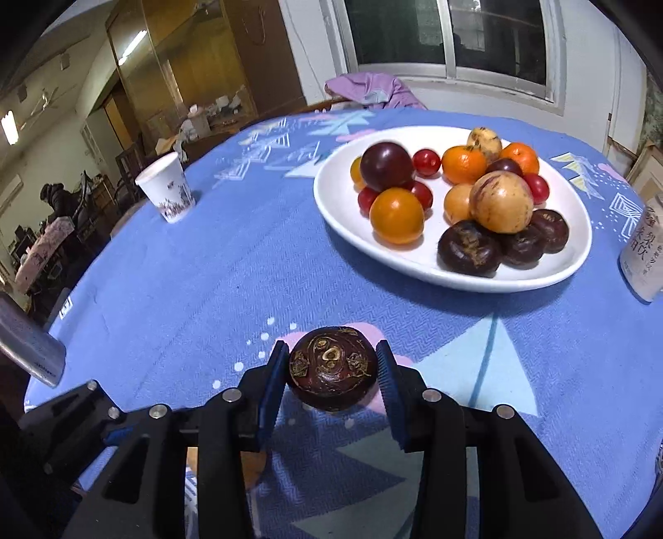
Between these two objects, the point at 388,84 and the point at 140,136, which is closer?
the point at 388,84

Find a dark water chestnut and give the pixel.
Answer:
(332, 366)

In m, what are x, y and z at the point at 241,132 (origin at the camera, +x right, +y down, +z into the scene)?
(-0.228, -0.374, 0.527)

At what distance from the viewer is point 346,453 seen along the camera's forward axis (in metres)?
0.11

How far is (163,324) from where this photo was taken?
18.8 centimetres

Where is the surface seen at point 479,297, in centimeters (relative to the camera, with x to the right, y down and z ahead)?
(9.7, 0.9, 15.0)

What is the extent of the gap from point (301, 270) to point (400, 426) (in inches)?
5.65

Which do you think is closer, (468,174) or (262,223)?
(468,174)

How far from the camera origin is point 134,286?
23.3 cm

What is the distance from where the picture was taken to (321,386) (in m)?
0.10

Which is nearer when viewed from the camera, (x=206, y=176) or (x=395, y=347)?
(x=395, y=347)

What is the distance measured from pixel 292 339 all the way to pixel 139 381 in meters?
0.14

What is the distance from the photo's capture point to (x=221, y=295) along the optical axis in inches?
7.69

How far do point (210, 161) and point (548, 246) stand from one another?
0.55 m

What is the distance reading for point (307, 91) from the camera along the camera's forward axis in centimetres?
114.6

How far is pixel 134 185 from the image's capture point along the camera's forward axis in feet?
4.61

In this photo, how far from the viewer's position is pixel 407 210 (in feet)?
0.49

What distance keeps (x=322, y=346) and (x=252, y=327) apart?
7.8 cm
